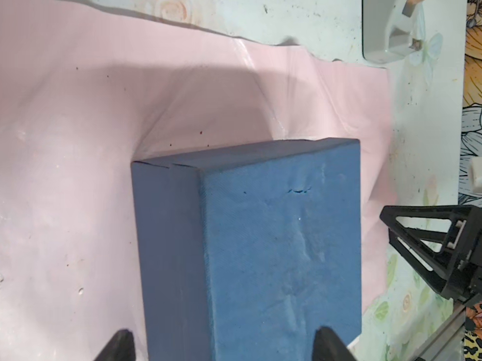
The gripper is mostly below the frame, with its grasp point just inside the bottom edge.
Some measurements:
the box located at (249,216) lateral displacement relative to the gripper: 1.3 cm right
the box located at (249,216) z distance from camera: 16.0 cm
